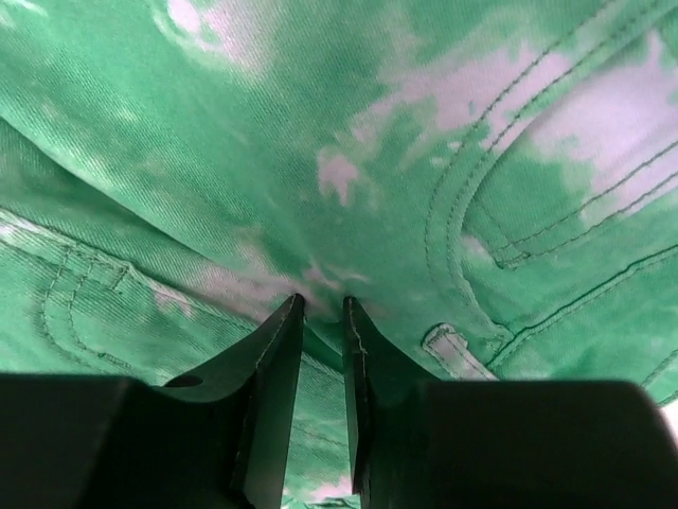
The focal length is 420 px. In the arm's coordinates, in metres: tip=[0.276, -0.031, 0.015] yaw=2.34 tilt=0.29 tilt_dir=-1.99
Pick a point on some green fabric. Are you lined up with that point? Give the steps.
Green fabric: pixel (460, 163)
Going straight down, the gripper lands at: (321, 307)
Error right in the picture ≈ 0.039 m
Error up in the picture ≈ 0.055 m
Picture right, in the arm's axes = (cos(yaw), sin(yaw)) = (cos(2.34), sin(2.34)) = (-0.696, 0.718)
Picture up, in the arm's axes = (-sin(yaw), cos(yaw)) = (-0.718, -0.696)
Move = error right * picture right + error up * picture up = 0.039 * (-0.696, 0.718) + 0.055 * (-0.718, -0.696) = (-0.067, -0.010) m
New position = tip + move = (0.276, -0.031) + (-0.067, -0.010) = (0.209, -0.041) m
Distance to move = sqrt((-0.067)^2 + (-0.010)^2) = 0.068 m
Lined up (within 0.02 m)? 0.068 >= 0.02, so no
